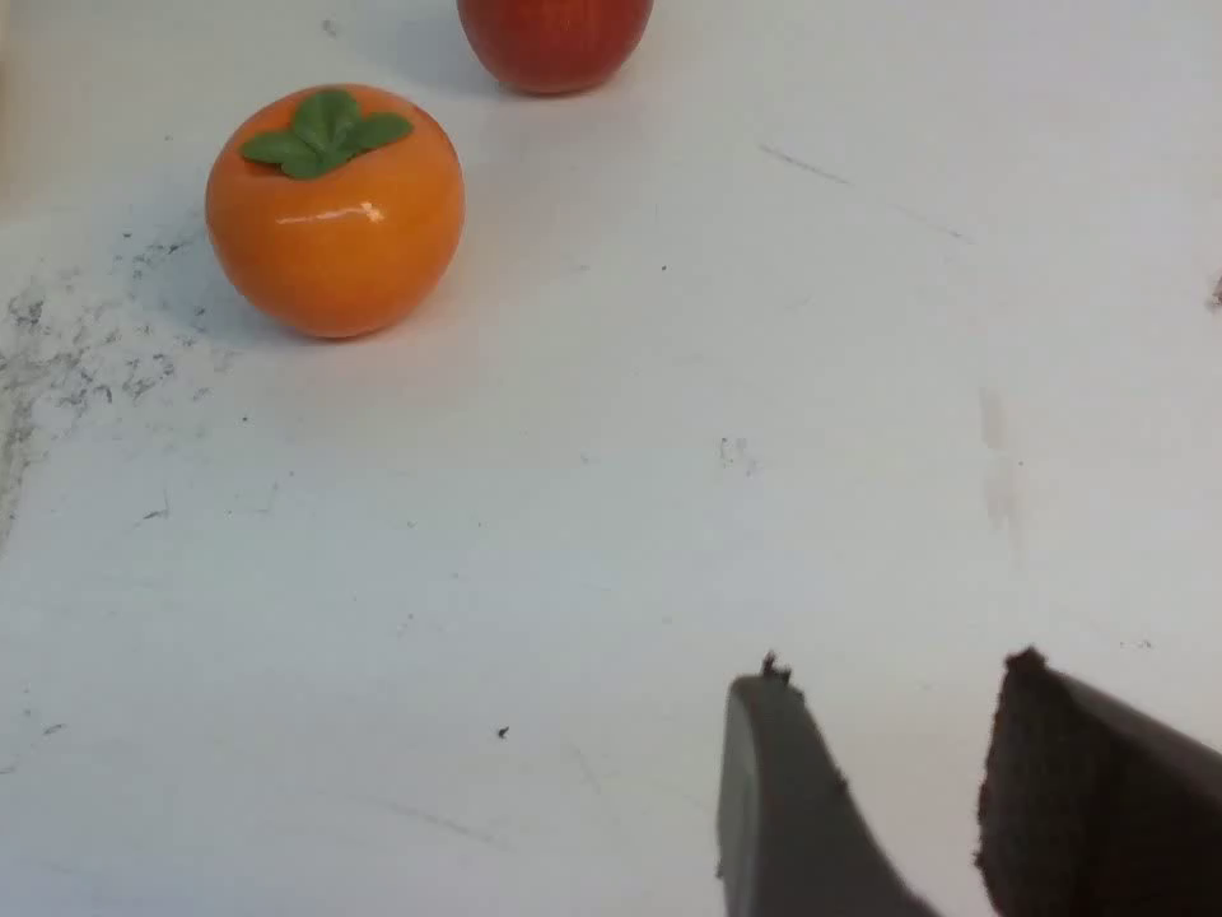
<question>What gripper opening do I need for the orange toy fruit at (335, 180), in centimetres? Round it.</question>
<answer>8 centimetres.</answer>
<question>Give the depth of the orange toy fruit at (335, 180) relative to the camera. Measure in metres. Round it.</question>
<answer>0.34 metres.</answer>
